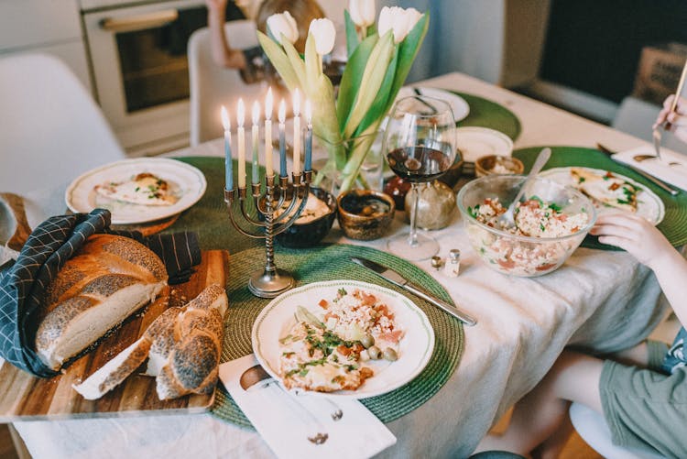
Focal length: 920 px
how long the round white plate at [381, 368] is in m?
0.25
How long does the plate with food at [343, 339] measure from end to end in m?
0.25
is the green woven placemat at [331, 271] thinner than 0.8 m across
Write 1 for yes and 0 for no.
1
